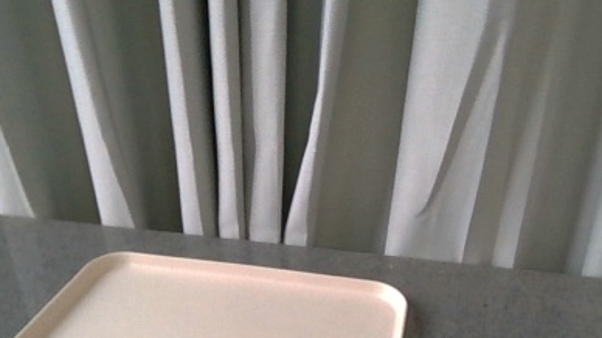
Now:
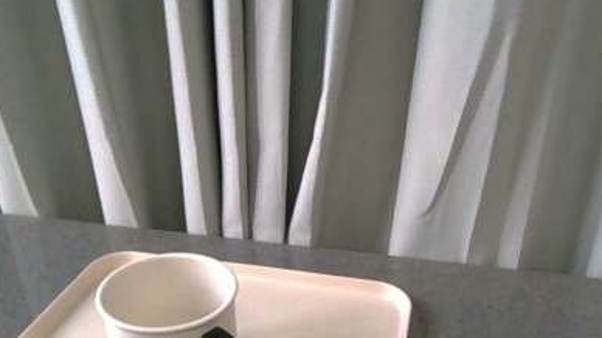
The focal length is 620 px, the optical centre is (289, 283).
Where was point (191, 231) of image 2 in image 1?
[188, 232]
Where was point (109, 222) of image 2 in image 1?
[105, 223]
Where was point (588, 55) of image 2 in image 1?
[583, 54]
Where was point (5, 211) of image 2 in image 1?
[2, 212]
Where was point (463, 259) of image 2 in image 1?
[458, 258]
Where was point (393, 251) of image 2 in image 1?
[389, 251]
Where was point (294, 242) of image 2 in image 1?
[290, 242]
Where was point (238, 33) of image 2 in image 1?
[233, 33]
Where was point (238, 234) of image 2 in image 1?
[234, 234]
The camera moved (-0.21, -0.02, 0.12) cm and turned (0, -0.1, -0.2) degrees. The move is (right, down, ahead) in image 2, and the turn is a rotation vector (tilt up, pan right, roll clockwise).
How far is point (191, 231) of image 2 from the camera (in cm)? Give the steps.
Same point in image 1: (188, 232)
Lens distortion: small
Without the rotation = (188, 232) rotated by (0, 0.1, 0.2) degrees = (189, 232)
Parallax in x = 189 - 191 = -2 px, too small to triangulate
Depth ≈ 68.5 cm
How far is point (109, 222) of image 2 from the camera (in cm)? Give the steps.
Same point in image 1: (105, 223)
Lens distortion: small
Without the rotation = (105, 223) rotated by (0, 0.1, 0.2) degrees = (106, 222)
Parallax in x = 106 - 109 = -3 px, too small to triangulate
Depth ≈ 70.4 cm
